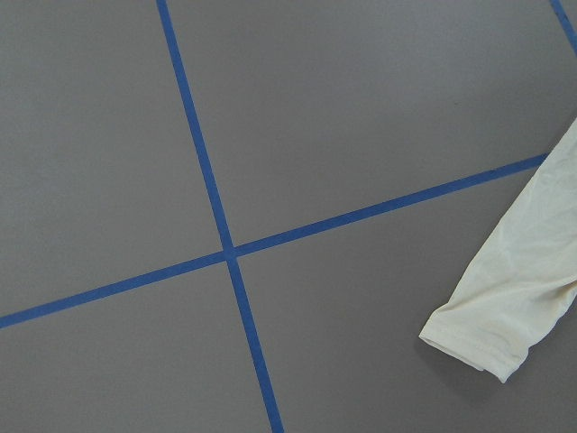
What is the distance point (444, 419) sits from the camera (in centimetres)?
36.3

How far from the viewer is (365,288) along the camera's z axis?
38.7 centimetres

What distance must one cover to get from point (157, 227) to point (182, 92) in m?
0.142

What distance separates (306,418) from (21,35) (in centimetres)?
48.4

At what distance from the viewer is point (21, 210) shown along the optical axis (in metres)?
0.407

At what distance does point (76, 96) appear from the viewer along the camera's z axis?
43.0 centimetres

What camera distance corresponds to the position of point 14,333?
384mm

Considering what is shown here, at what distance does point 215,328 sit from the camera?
382 millimetres

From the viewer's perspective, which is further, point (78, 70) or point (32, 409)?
point (78, 70)

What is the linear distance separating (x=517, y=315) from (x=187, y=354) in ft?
0.952

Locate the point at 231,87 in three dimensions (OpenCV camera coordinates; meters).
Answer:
(-0.059, -0.134, 0.429)

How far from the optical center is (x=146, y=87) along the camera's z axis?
1.413 ft

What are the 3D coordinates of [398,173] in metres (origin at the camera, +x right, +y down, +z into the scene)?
(0.106, -0.044, 0.408)

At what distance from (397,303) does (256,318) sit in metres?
0.129

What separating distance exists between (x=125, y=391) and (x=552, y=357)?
1.249ft

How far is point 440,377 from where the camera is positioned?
370 mm

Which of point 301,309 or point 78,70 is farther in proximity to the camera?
point 78,70

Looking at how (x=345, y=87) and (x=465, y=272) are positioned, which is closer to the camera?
(x=465, y=272)

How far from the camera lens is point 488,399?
1.200 ft

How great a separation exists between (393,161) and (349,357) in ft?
0.621

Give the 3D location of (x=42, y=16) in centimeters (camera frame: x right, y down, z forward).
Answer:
(-26.5, -21.8, 44.9)
